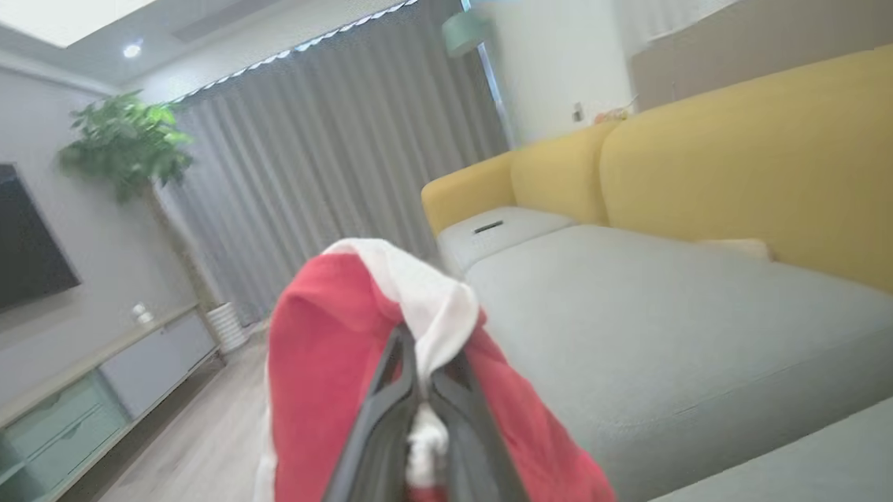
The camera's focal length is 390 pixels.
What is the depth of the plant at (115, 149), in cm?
252.7
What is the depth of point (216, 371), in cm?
276.4
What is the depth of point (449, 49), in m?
2.871
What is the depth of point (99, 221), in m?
2.578
